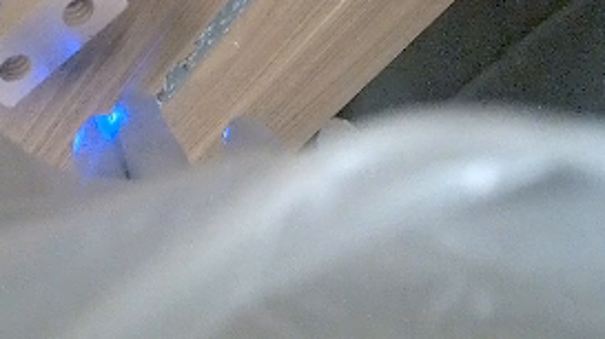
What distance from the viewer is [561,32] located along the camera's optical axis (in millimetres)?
477

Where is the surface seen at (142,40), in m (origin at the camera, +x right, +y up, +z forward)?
(-0.079, 0.059, 0.234)

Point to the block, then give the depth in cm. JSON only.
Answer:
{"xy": [54, 7], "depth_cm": 14.4}

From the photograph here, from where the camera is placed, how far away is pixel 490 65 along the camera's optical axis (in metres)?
0.490

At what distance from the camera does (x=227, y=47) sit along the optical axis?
0.293m

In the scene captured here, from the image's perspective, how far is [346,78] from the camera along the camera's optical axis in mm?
468

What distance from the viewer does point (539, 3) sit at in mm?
480

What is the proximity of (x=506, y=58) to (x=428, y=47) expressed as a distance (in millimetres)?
59

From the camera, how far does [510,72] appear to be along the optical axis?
0.486 meters

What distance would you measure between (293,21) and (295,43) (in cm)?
2.7

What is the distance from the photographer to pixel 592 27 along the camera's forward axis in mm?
471

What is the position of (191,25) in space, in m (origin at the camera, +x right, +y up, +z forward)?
(-0.058, 0.070, 0.252)

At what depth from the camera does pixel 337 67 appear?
434mm
